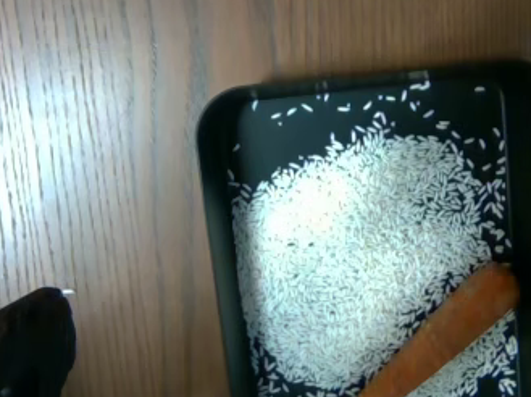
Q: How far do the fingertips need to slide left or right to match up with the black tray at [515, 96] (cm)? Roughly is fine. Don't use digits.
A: Right by eleven centimetres.
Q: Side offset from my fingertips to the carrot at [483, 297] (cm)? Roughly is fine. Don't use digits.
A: Right by ten centimetres.
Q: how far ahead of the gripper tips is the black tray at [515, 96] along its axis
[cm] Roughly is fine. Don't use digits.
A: Twenty-one centimetres.
